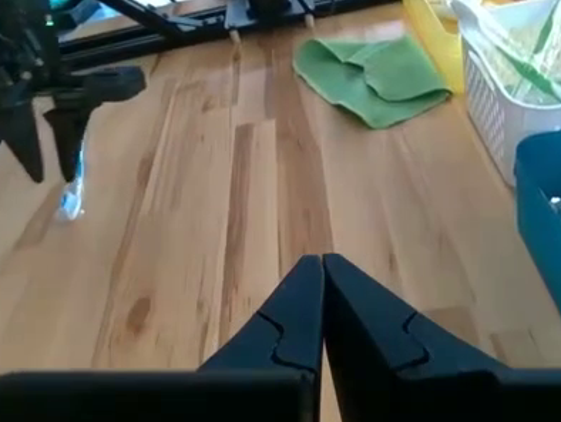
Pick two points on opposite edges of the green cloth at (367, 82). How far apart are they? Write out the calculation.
True span ≈ 14.3 cm
Opposite edges: (310, 84), (442, 80)
Apparent span = sqrt((442 - 310)^2 + (84 - 80)^2) = 132 px
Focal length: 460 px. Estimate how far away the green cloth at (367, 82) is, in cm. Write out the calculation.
Distance = focal length * true span / apparent span = 460 * 14.3 / 132 = 49.8 cm
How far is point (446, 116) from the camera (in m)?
0.438
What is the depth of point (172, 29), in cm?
65.5
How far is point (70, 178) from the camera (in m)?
0.414
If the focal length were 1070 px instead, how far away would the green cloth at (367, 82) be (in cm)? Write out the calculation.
Distance = focal length * true span / apparent span = 1070 * 14.3 / 132 = 115.9 cm
